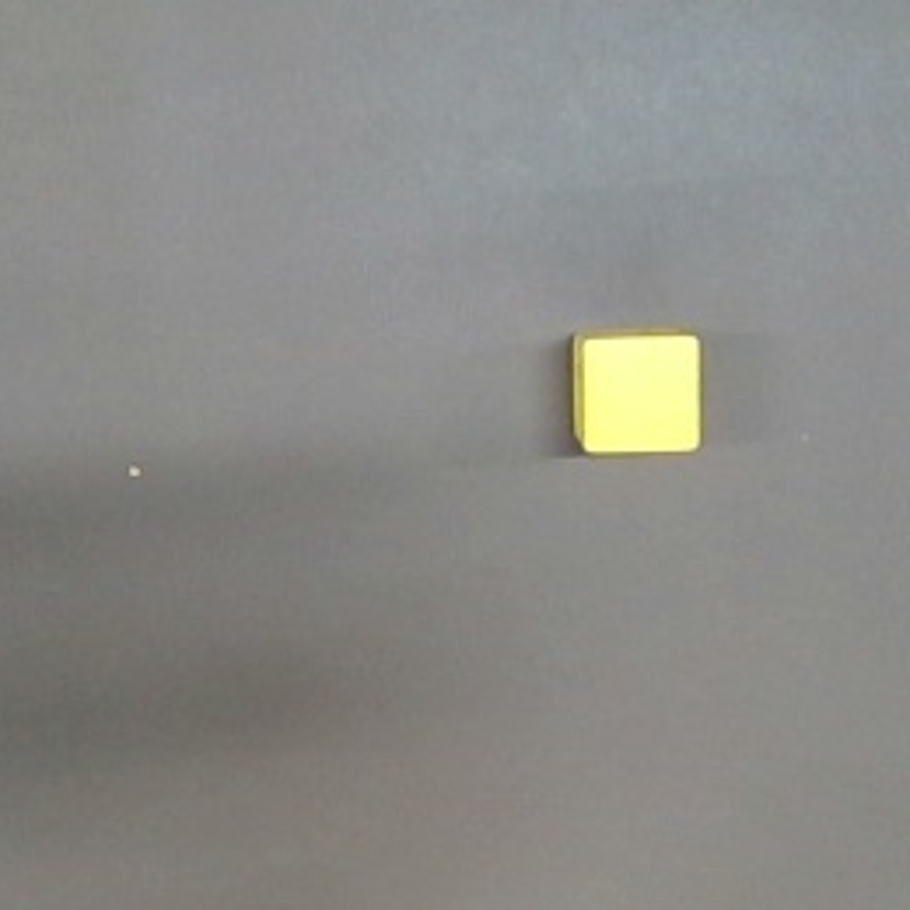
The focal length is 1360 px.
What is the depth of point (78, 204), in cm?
60.6
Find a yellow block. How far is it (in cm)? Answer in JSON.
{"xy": [638, 393], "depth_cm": 57.9}
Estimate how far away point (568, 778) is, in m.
0.66
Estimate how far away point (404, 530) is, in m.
0.64
